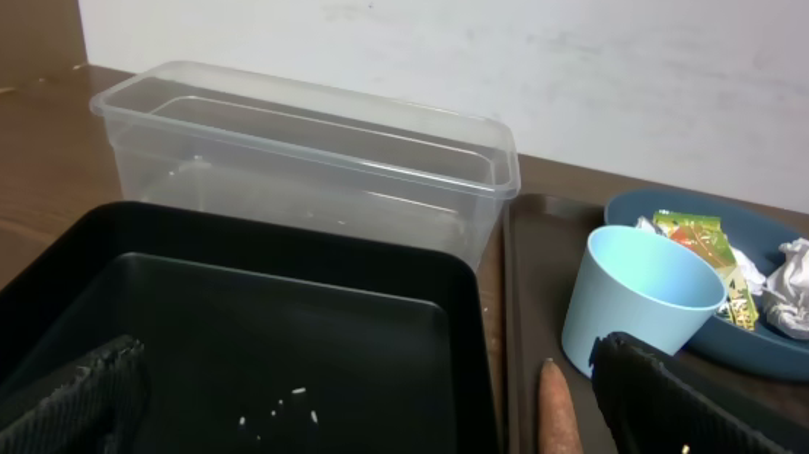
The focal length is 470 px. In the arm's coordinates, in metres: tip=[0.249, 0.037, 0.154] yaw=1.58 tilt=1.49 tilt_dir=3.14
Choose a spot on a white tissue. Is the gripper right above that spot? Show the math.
White tissue: at (796, 294)
Where the gripper would land: below the image
Error right in the image ~ 0.346 m
Error up in the image ~ 0.203 m
Image right, in the arm's axes = (cos(yaw), sin(yaw)) = (cos(1.58), sin(1.58)) = (-0.009, 1.000)
Image up, in the arm's axes = (-sin(yaw), cos(yaw)) = (-1.000, -0.009)
Move = error right * image right + error up * image up = 0.346 * (-0.009, 1.000) + 0.203 * (-1.000, -0.009) = (-0.206, 0.344) m
Target = tip + move = (0.249, 0.037) + (-0.206, 0.344) = (0.043, 0.381) m
Length of the move = sqrt((-0.206)**2 + 0.344**2) = 0.401 m
Lined up (within 0.02 m)? 0.401 >= 0.02, so no
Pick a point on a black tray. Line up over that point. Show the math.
Black tray: at (360, 335)
Where the gripper would land: below the image
Error right in the image ~ 0.019 m
Error up in the image ~ 0.156 m
Image right, in the arm's axes = (cos(yaw), sin(yaw)) = (cos(1.58), sin(1.58)) = (-0.009, 1.000)
Image up, in the arm's axes = (-sin(yaw), cos(yaw)) = (-1.000, -0.009)
Move = error right * image right + error up * image up = 0.019 * (-0.009, 1.000) + 0.156 * (-1.000, -0.009) = (-0.156, 0.018) m
Target = tip + move = (0.249, 0.037) + (-0.156, 0.018) = (0.093, 0.055) m
Length of the move = sqrt((-0.156)**2 + 0.018**2) = 0.157 m
Lined up before moving (within 0.02 m)? 0.157 >= 0.02, so no
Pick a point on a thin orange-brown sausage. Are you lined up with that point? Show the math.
Thin orange-brown sausage: at (555, 390)
Where the gripper would land: below the image
Error right in the image ~ 0.131 m
Error up in the image ~ 0.112 m
Image right, in the arm's axes = (cos(yaw), sin(yaw)) = (cos(1.58), sin(1.58)) = (-0.009, 1.000)
Image up, in the arm's axes = (-sin(yaw), cos(yaw)) = (-1.000, -0.009)
Move = error right * image right + error up * image up = 0.131 * (-0.009, 1.000) + 0.112 * (-1.000, -0.009) = (-0.113, 0.130) m
Target = tip + move = (0.249, 0.037) + (-0.113, 0.130) = (0.136, 0.167) m
Length of the move = sqrt((-0.113)**2 + 0.130**2) = 0.172 m
Lined up (within 0.02 m)? 0.172 >= 0.02, so no
